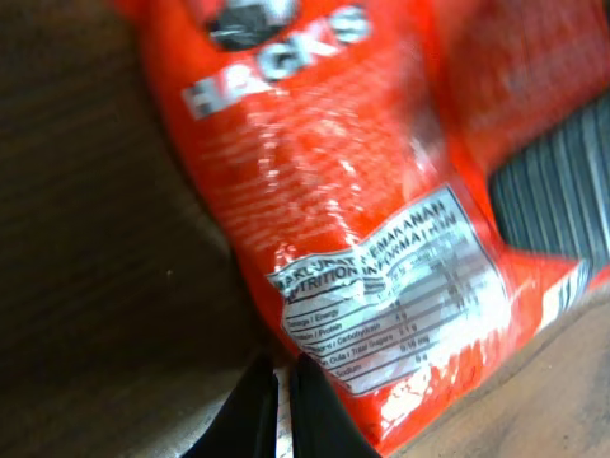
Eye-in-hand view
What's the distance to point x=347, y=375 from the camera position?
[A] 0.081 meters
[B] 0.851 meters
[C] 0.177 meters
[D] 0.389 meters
[A] 0.081 meters
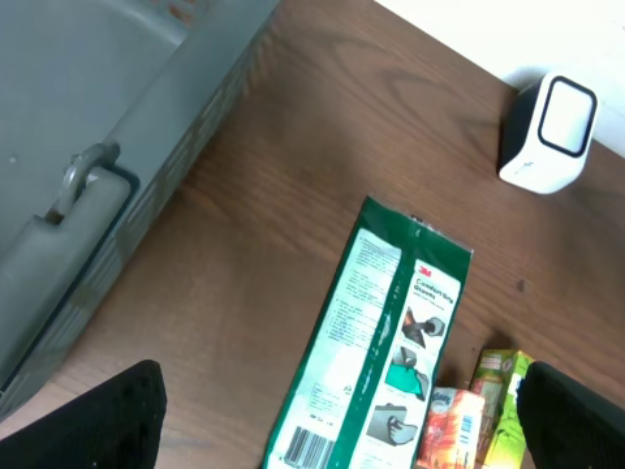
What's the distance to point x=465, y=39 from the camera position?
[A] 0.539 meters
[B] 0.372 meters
[A] 0.539 meters
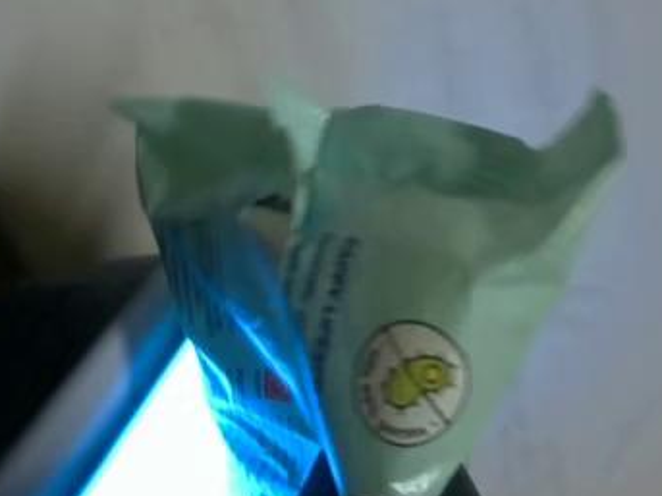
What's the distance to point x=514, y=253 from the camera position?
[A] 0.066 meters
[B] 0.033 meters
[A] 0.066 meters
